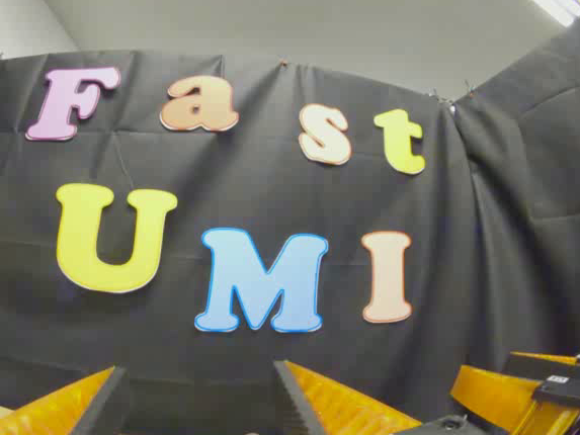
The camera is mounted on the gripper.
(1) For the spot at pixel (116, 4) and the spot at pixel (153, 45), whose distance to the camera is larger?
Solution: The spot at pixel (153, 45)
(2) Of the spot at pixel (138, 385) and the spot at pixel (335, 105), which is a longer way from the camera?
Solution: The spot at pixel (335, 105)
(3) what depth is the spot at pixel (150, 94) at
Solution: 92.0 centimeters
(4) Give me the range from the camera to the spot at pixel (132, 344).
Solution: 74.2 centimeters
